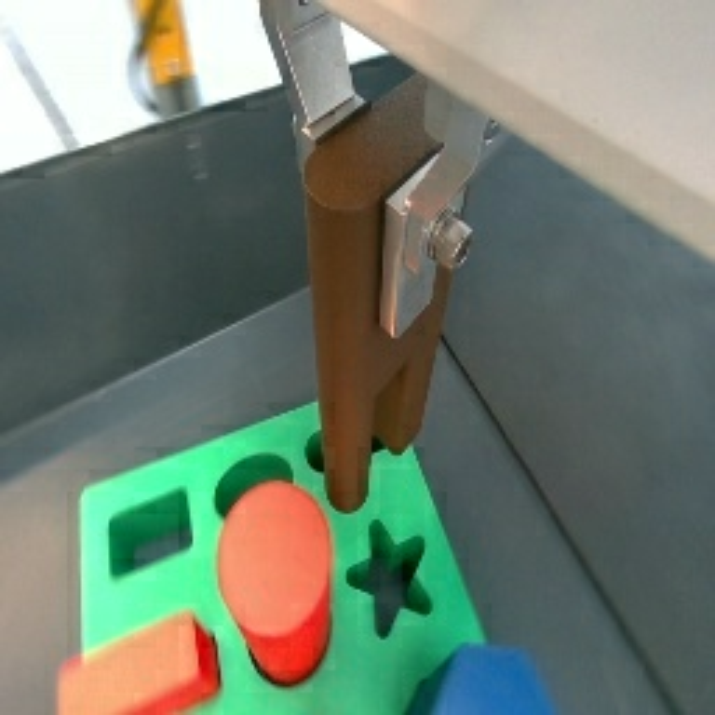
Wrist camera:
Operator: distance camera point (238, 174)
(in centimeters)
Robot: 37.4 cm
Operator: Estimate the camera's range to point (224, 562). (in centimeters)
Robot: 18.5 cm
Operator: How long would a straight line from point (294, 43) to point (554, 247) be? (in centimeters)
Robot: 31.8 cm
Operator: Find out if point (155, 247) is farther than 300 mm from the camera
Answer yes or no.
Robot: Yes
